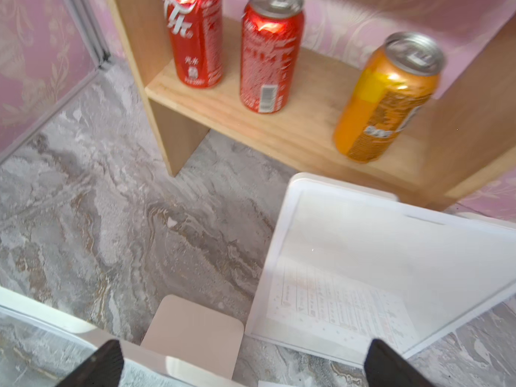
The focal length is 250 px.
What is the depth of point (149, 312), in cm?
42.8
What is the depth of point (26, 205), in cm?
49.3
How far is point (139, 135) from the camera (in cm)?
58.1
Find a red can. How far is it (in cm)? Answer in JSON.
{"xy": [274, 19], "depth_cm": 23.3}
